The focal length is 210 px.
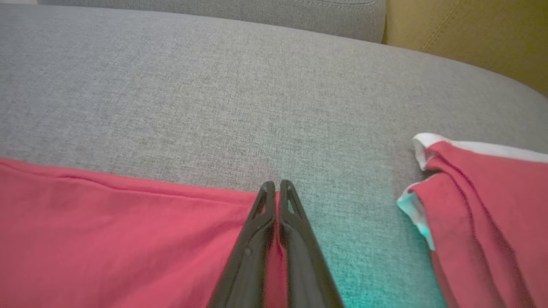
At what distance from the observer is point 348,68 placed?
0.161 m

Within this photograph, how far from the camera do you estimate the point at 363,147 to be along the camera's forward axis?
0.408ft

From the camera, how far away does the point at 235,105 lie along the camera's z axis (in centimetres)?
12.8

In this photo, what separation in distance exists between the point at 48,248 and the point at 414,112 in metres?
0.212

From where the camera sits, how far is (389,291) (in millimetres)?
93

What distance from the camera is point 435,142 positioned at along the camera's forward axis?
0.111m

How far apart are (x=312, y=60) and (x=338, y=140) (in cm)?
7.6

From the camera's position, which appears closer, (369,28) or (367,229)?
(367,229)

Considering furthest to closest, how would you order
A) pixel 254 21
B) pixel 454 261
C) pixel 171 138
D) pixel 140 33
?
pixel 254 21
pixel 140 33
pixel 171 138
pixel 454 261

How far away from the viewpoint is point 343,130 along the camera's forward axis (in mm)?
128

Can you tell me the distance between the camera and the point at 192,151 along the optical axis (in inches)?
4.37

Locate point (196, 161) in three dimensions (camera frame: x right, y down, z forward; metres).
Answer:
(-0.040, -0.005, 0.109)

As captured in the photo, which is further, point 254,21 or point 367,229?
point 254,21

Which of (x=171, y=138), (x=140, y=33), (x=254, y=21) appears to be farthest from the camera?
(x=254, y=21)

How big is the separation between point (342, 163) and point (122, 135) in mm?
120

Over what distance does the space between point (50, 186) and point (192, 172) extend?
2.50 inches

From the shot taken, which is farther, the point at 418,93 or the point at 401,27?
the point at 401,27

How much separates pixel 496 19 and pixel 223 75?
12.48 inches

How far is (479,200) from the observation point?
0.084m

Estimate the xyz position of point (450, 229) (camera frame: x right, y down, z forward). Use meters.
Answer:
(0.073, 0.025, 0.086)

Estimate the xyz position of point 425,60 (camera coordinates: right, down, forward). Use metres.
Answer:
(0.136, -0.099, 0.185)

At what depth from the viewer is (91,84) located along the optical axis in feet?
0.415
